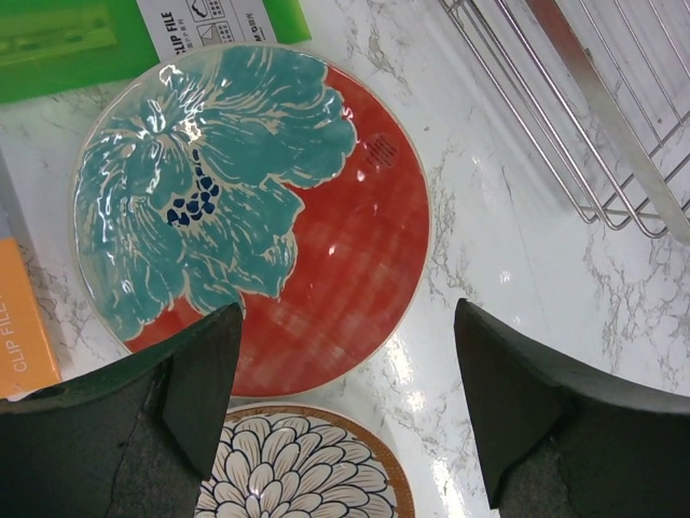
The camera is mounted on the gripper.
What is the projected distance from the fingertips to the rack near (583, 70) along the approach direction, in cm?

13.6 cm.

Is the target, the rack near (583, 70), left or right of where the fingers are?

Right.

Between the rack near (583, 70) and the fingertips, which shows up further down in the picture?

The fingertips.

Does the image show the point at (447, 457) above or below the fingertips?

Below.

